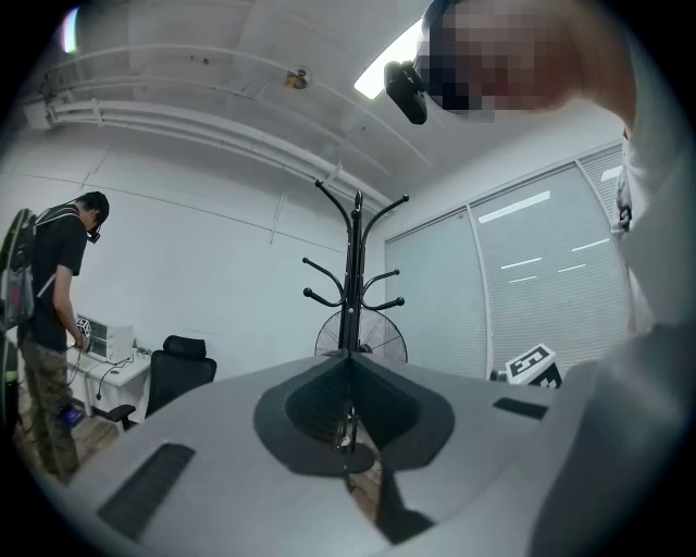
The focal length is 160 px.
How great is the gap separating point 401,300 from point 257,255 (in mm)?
1510

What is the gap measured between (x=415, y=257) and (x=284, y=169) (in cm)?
165.4

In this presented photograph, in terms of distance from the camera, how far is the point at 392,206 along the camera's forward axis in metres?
0.491

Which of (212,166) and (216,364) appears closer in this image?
(216,364)

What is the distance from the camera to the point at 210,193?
4.214 feet

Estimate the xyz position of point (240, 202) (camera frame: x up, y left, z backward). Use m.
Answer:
(0.769, 1.114, -1.461)

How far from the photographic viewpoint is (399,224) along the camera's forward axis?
1.957 m

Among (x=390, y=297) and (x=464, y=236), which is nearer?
(x=464, y=236)

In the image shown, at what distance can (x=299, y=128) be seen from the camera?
1668mm

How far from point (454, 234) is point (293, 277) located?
5.378ft

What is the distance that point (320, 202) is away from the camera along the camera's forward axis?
80.02 inches

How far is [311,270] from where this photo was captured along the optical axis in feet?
5.781

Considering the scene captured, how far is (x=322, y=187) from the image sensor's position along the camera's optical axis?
44.7cm

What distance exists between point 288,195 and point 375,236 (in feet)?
4.152

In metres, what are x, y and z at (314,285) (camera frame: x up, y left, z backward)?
(-0.104, 0.347, -1.740)

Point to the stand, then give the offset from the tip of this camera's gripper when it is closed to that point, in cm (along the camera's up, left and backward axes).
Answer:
(357, 272), offset (6.3, -2.0, -33.5)

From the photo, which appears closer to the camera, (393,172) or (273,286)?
(273,286)

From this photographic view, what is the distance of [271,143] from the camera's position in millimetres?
1150
